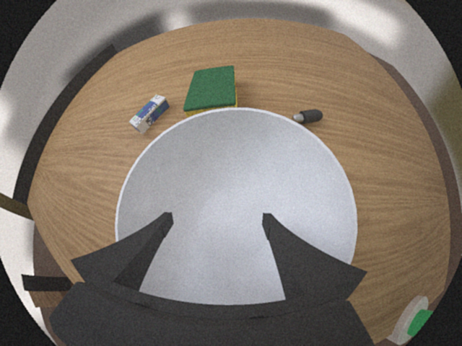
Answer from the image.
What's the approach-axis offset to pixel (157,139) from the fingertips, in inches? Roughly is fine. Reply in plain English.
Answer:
Counting only the direction the gripper points, pixel (157,139) is ahead of the jaw tips by 1 inch.
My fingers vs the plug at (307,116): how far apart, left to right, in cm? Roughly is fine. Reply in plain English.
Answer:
The lateral shift required before the jaws line up with the plug at (307,116) is 11 centimetres right.
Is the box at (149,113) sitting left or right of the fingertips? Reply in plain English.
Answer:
The box at (149,113) lies to the gripper's left.
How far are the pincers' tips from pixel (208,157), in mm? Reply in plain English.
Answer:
Measured from the fingertips, pixel (208,157) is 67 millimetres away.
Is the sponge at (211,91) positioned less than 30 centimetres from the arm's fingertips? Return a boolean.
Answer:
True
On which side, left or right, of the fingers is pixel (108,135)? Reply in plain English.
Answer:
Measured against the claw, pixel (108,135) lies left.
